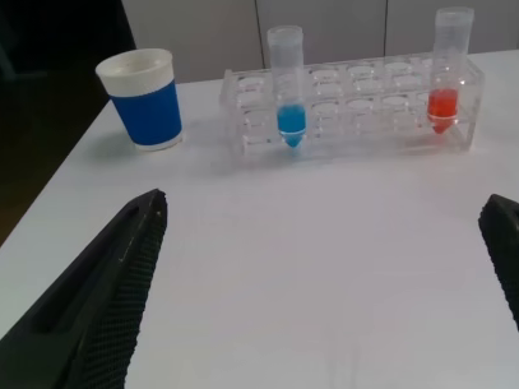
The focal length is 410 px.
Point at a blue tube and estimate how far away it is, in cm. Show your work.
Pixel: (291, 101)
Edge pixels: (284, 25), (290, 146)
Apparent size = √((290 - 284)² + (146 - 25)²) = 121 px
Physical size ≈ 10.8 cm
Distance from the camera = focal length · physical size / apparent size = 410 · 10.8 / 121 = 36.6 cm
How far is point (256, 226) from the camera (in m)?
0.349
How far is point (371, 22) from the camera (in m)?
1.280
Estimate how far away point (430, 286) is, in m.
0.282
